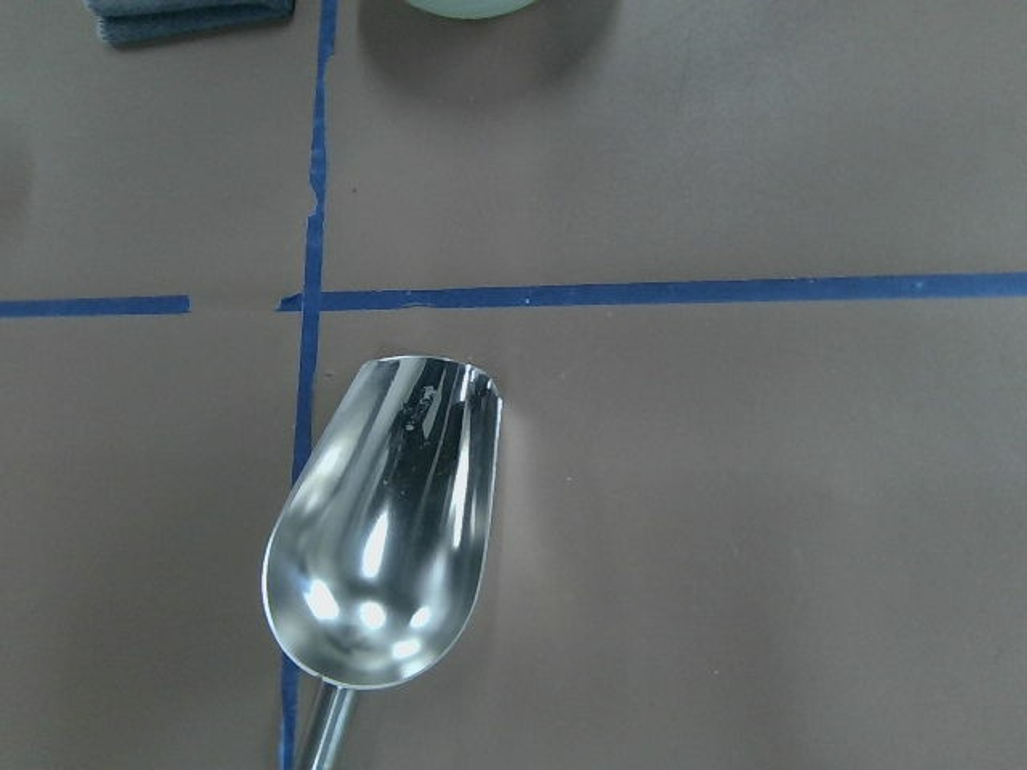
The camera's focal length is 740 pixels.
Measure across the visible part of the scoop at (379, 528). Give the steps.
Physical span ≈ 17.4 cm
Edges: (349, 712), (408, 356)
Apparent span = √((408 − 349)² + (712 − 356)²) = 361 px
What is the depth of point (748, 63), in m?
0.341
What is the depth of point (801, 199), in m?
0.330
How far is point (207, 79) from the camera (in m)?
0.411
